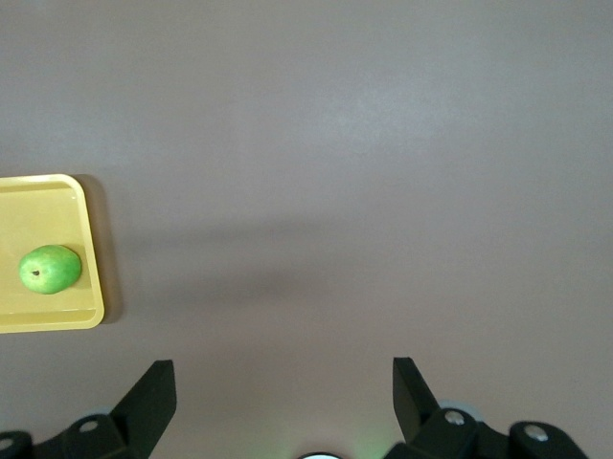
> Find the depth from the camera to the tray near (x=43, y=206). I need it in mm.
620 millimeters
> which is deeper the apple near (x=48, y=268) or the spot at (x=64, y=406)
The spot at (x=64, y=406)
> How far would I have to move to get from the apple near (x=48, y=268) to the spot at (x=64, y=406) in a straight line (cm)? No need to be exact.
31 centimeters
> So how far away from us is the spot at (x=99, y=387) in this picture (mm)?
689 millimeters
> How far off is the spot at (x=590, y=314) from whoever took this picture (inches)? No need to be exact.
24 inches
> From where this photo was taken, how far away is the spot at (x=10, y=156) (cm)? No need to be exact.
61 centimeters
